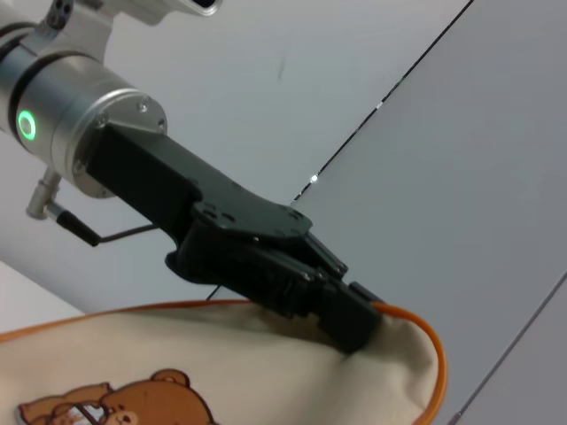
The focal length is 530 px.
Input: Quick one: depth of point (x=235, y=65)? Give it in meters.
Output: 0.676 m
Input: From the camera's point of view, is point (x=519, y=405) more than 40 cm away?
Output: yes
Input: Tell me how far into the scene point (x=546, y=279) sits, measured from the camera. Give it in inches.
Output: 25.2 in
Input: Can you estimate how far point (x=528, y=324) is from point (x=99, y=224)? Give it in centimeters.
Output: 52.9 cm
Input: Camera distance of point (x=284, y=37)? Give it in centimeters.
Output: 69.2 cm
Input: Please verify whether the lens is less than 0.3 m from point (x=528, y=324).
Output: no
